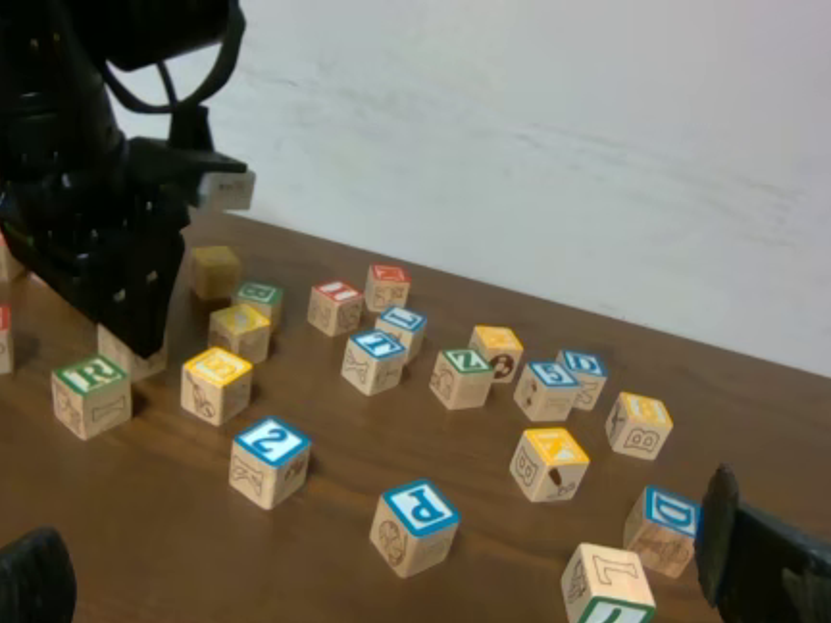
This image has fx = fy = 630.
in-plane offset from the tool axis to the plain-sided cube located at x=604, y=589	102 millimeters right; 145 millimeters down
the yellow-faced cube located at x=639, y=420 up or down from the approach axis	down
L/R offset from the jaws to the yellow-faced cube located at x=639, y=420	171 millimeters right
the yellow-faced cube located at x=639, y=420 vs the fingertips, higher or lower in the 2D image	higher
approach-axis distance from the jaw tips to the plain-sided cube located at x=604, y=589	137 millimeters
